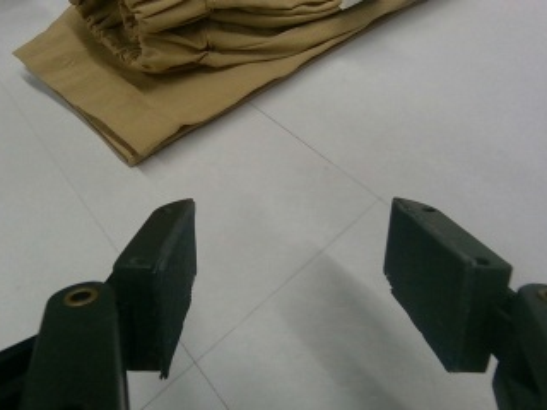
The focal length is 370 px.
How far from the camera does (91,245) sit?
0.517ft

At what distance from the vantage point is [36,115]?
207 mm

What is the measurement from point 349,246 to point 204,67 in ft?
0.417

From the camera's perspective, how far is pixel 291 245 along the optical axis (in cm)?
14.6

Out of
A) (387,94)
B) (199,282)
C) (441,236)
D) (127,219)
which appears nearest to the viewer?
(441,236)

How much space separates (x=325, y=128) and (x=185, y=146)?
6.7 cm

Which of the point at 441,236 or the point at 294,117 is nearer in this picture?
the point at 441,236

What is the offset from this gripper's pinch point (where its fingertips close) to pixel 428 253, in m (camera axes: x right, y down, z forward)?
(0.029, 0.004, -0.032)

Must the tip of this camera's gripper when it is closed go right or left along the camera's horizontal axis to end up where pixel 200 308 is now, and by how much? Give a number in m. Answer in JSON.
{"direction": "left", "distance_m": 0.031}

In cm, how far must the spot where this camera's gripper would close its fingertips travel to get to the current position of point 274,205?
4.4

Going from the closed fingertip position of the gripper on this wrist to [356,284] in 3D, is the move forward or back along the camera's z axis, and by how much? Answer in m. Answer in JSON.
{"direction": "forward", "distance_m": 0.022}

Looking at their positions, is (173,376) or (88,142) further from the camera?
(88,142)

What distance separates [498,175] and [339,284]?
79mm

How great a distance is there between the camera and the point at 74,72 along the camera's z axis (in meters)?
0.209

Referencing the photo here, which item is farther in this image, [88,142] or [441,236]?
[88,142]

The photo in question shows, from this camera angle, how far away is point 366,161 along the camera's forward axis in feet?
0.536

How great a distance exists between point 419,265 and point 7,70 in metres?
0.273

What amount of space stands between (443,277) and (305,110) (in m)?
0.124

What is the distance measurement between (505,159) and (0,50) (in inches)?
12.20

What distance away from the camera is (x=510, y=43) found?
0.625ft

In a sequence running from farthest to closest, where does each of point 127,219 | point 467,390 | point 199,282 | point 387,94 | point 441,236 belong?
point 387,94 → point 127,219 → point 199,282 → point 467,390 → point 441,236

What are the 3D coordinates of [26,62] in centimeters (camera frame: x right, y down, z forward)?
(-15.0, -8.7, 21.8)

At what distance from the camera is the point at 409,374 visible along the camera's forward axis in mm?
117

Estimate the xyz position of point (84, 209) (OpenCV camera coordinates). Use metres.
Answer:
(-0.087, 0.002, 0.168)

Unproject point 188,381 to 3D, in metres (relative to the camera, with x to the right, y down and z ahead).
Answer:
(-0.028, 0.059, 0.122)

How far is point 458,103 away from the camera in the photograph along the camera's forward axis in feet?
0.575

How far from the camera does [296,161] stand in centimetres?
16.7
